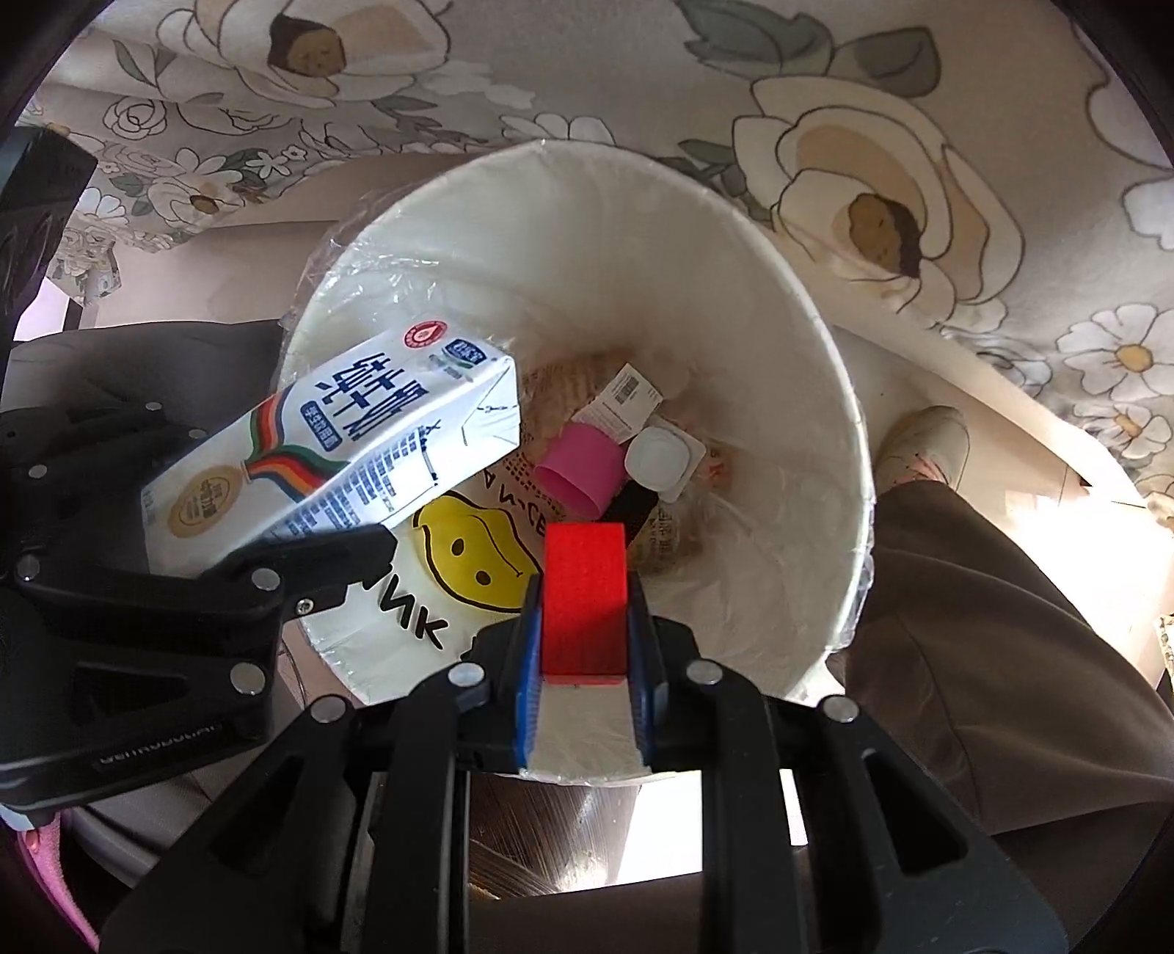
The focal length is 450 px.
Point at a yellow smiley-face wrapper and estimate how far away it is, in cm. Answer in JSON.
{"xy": [478, 551], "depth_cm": 28.8}
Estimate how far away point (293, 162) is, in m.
0.153
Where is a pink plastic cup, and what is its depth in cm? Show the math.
Position in the image: (579, 470)
Edges: (547, 445), (615, 494)
Size in the image = √((615 - 547)² + (494 - 445)²) = 84 px
True size ≈ 6.8 cm
Depth = focal length · true size / size in the image = 450 · 6.8 / 84 = 36.4 cm
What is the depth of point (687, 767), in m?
0.066
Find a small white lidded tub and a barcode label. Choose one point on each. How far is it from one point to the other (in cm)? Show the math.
Small white lidded tub: at (660, 456), depth ≈ 34.0 cm
Barcode label: at (622, 397), depth ≈ 34.9 cm
Difference in the image plane ≈ 5.4 cm
Depth difference = 34.9 - 34.0 = 0.9 cm
Distance = √(difference in the image plane² + depth difference²) = √(5.4² + 0.9²) = 5.5 cm
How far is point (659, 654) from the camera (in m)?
0.084
